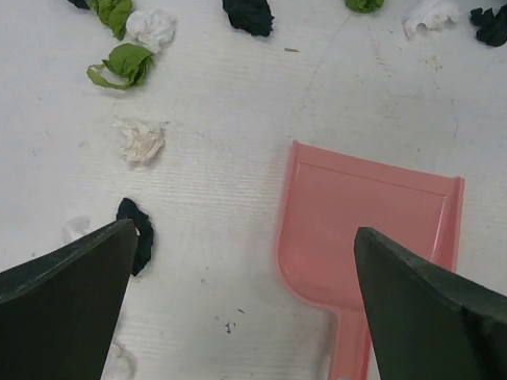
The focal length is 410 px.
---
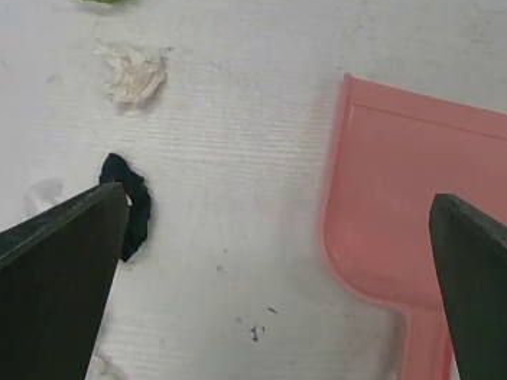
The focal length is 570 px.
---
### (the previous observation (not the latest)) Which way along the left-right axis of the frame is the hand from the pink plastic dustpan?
Left.

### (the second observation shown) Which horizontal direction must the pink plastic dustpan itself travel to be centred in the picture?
Left.

